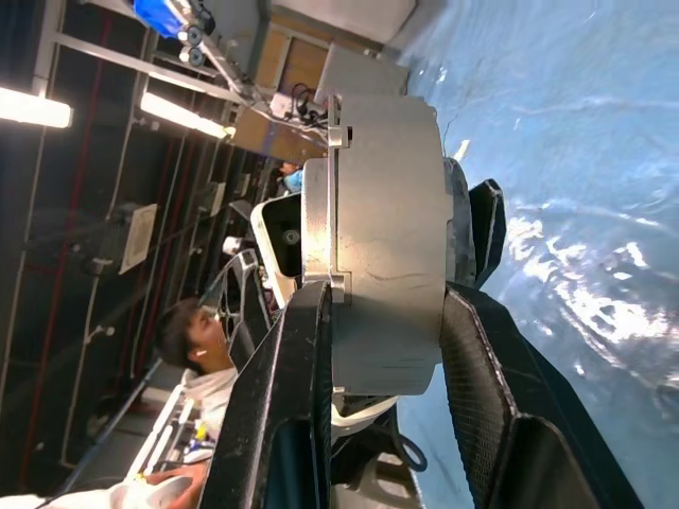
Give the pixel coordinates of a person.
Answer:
[196,335]

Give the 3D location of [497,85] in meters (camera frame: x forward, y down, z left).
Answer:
(0.405, -0.166, -0.158)

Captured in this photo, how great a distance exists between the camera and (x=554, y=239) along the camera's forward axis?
246 millimetres

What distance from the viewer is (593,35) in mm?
272

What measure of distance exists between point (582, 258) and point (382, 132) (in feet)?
0.550

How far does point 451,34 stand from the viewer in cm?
64.5

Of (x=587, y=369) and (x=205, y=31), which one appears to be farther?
(x=205, y=31)

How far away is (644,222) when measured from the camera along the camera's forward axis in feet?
0.610

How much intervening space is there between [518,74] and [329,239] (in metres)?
0.351

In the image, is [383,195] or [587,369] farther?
[587,369]

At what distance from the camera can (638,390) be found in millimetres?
168

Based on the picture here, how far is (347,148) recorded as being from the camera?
99 millimetres

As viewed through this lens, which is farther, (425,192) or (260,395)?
(425,192)

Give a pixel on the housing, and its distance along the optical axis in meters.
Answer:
(386, 232), 0.092 meters

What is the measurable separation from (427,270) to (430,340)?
1.7cm

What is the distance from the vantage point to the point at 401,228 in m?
0.092

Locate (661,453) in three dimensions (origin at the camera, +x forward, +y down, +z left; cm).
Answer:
(15.2, 7.2, -11.9)

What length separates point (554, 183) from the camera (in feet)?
0.861
